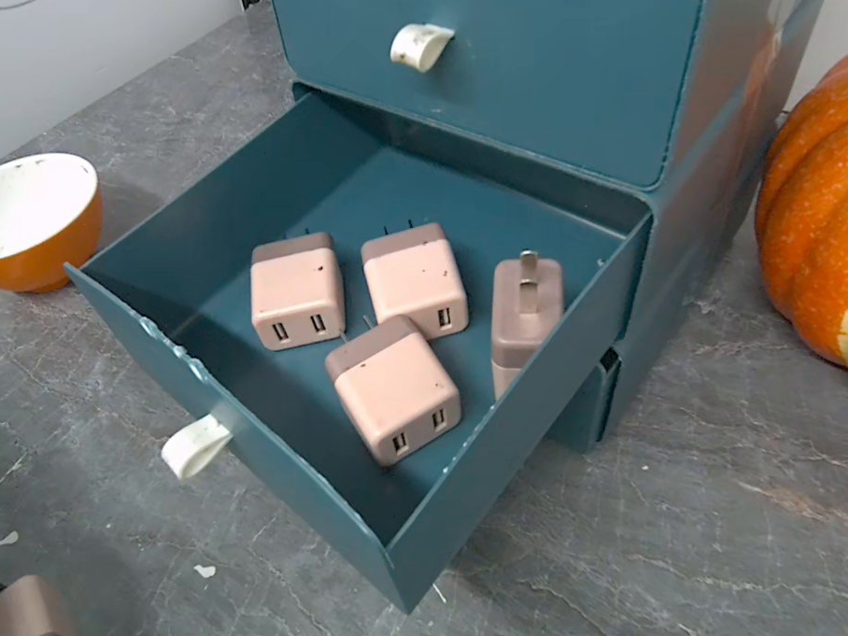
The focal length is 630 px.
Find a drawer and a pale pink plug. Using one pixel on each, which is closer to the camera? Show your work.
Drawer: at (573, 14), depth ≈ 19.6 cm
Pale pink plug: at (399, 395), depth ≈ 24.3 cm
Depths: 19.6 < 24.3
Answer: drawer
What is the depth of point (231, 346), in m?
0.306
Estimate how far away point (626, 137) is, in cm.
21.0
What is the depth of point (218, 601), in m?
0.304
